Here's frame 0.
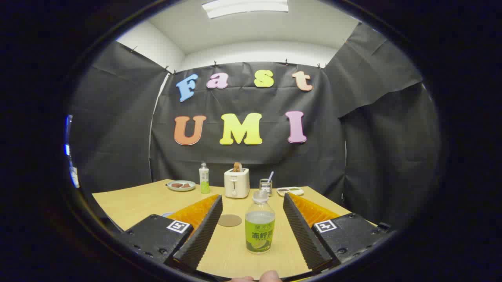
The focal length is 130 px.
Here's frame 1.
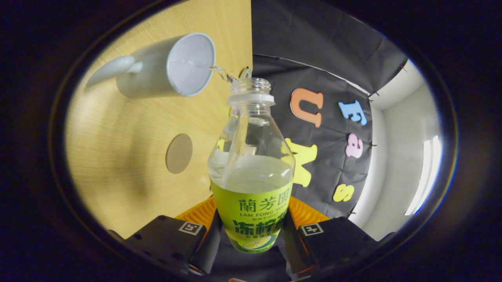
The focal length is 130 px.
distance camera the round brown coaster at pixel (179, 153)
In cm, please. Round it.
31

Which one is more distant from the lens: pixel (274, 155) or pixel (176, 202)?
pixel (176, 202)

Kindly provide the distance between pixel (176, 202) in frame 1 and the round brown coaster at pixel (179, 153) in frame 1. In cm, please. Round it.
20

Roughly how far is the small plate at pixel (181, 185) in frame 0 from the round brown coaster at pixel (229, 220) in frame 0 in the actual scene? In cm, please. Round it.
51

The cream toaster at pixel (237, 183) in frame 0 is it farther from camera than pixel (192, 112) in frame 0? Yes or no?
no

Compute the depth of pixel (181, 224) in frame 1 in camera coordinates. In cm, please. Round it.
6

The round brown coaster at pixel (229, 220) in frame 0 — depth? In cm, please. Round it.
36

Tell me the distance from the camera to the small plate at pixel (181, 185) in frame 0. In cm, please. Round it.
69

